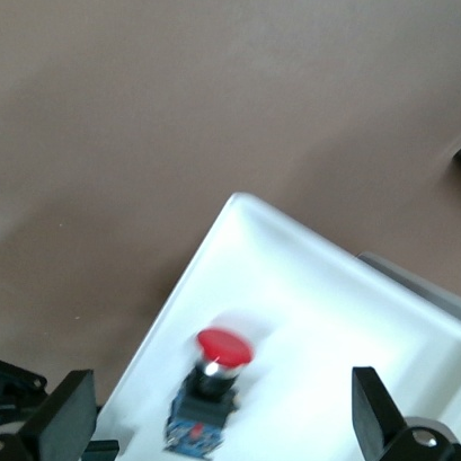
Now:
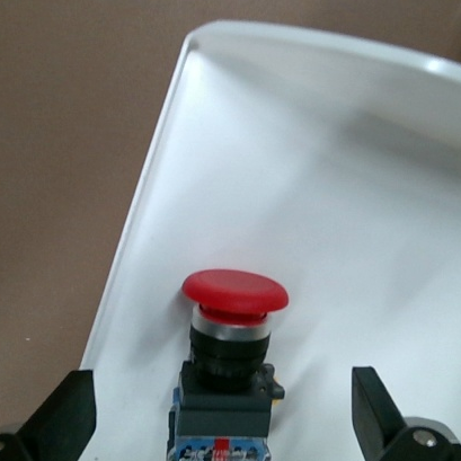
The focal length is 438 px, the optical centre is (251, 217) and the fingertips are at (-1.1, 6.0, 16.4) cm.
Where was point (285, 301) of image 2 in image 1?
[253, 356]
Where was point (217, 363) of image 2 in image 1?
[205, 384]
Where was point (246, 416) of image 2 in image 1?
[215, 415]
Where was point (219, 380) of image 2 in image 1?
[205, 391]
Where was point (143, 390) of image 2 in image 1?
[159, 386]
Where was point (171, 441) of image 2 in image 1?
[171, 418]
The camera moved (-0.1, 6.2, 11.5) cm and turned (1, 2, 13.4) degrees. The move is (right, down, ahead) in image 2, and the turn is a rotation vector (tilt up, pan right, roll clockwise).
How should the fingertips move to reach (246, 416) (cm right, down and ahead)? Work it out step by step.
Same point in image 1: (215, 415)
Lens distortion: small, but the point shifts too little to triangulate reliably
Estimated depth ≈ 14.8 cm
Right of the camera = (x − centre x) × depth / focal length = (246 − 251) × 14.8 / 438 = -0.2 cm
Down from the camera = (y − centre y) × depth / focal length = (416 − 217) × 14.8 / 438 = 6.7 cm
Offset = (right, down, depth) − fingertips = (-0.2, 6.7, 14.8) − (-1.1, 6.0, 16.4) = (0.9, 0.7, -1.6) cm
Between the fingers? yes
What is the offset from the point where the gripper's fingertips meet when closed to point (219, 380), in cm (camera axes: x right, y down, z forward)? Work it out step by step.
Same point in image 1: (205, 391)
Lens distortion: small, but the point shifts too little to triangulate reliably
Estimated depth ≈ 14.8 cm
Right of the camera = (x − centre x) × depth / focal length = (219 − 251) × 14.8 / 438 = -1.1 cm
Down from the camera = (y − centre y) × depth / focal length = (380 − 217) × 14.8 / 438 = 5.5 cm
Offset = (right, down, depth) − fingertips = (-1.1, 5.5, 14.8) − (-1.1, 6.0, 16.4) = (0.0, -0.5, -1.6) cm
Between the fingers? yes
